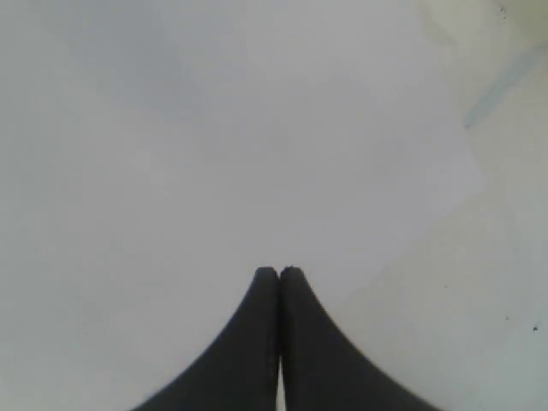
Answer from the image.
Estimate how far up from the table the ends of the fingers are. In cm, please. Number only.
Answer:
3.9
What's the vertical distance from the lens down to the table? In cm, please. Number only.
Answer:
14.8
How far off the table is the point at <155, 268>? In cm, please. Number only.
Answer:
0.0
